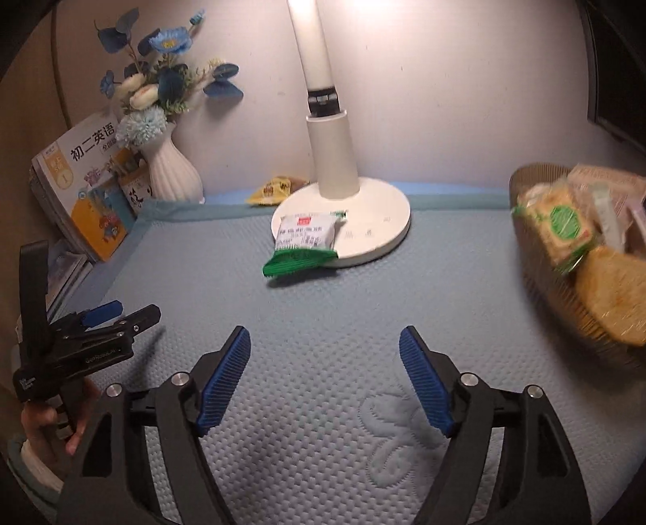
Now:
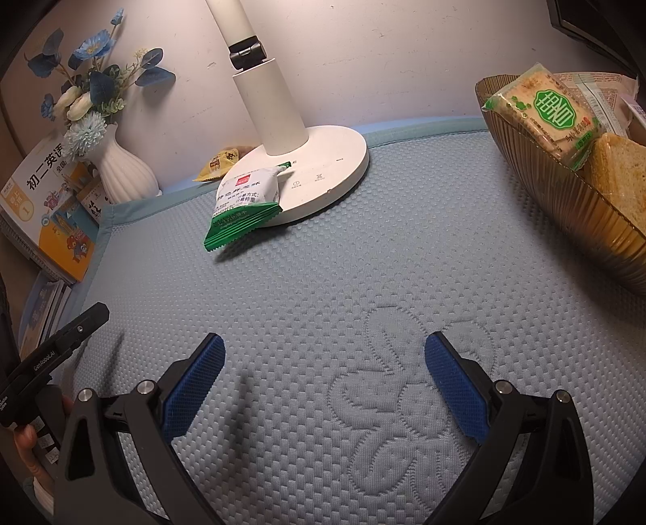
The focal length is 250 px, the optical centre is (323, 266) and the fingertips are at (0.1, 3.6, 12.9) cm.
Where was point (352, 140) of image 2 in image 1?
[398, 203]
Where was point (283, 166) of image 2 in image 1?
[339, 216]
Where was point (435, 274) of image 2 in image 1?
[449, 331]
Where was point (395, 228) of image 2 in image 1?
[425, 289]
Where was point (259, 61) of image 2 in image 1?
[332, 112]
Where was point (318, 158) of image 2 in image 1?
[369, 214]
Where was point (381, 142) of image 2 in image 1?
[423, 207]
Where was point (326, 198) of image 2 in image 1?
[372, 253]
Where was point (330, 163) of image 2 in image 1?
[379, 222]
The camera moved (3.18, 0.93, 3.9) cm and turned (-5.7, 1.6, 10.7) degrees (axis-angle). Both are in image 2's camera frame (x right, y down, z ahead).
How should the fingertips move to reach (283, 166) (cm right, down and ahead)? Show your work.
Match in image 1: (339, 216)
Lens distortion: too large to triangulate
Depth ≈ 19.7 cm
Right of the camera ≈ -3.4 cm
Down from the camera ≈ -8.4 cm
From the fingertips = (right, down, depth) − fingertips = (-3.4, -8.4, 19.7) − (0.1, 3.6, 12.9) = (-3.5, -12.0, 6.8) cm
Is that point where the fingertips would close? no
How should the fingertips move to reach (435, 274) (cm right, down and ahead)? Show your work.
Match in image 1: (449, 331)
Lens distortion: too large to triangulate
Depth ≈ 13.2 cm
Right of the camera ≈ 6.4 cm
Down from the camera ≈ 0.4 cm
From the fingertips = (right, down, depth) − fingertips = (6.4, 0.4, 13.2) − (0.1, 3.6, 12.9) = (6.3, -3.2, 0.3) cm
Is that point where the fingertips would close? no
